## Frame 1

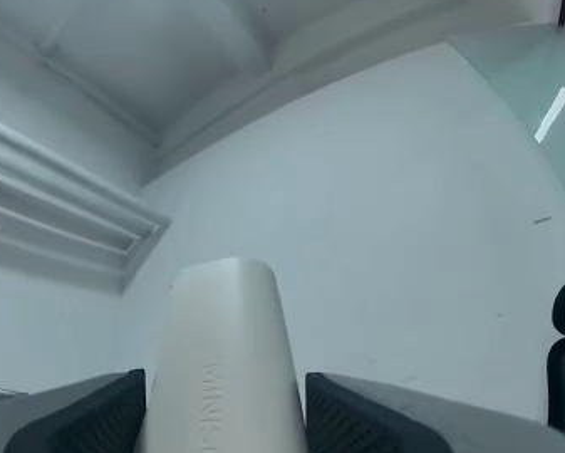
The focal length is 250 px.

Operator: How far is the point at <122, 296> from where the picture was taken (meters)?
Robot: 1.75 meters.
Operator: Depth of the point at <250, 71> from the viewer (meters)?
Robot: 2.29 meters.
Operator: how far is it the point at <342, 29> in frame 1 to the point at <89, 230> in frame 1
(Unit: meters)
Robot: 2.84 meters.
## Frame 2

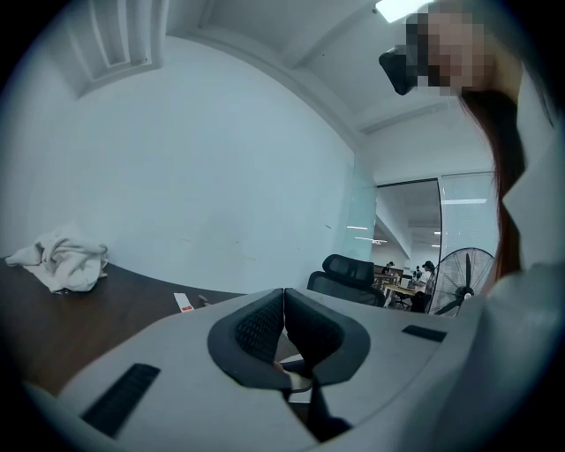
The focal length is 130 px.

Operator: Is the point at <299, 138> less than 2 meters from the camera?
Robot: Yes.
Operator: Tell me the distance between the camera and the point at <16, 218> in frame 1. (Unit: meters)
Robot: 1.14 meters.
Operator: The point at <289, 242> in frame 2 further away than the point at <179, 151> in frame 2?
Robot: Yes.
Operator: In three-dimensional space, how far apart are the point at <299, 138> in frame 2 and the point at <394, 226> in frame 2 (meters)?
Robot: 3.90 meters.
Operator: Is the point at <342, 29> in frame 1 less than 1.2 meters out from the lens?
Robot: No.
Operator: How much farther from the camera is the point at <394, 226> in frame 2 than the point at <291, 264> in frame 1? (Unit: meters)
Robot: 2.05 meters.
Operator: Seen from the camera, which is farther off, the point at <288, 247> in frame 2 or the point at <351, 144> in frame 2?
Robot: The point at <351, 144> in frame 2.
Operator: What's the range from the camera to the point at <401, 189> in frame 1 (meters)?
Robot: 1.19 meters.
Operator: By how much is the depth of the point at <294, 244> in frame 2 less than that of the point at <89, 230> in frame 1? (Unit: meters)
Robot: 0.60 meters.
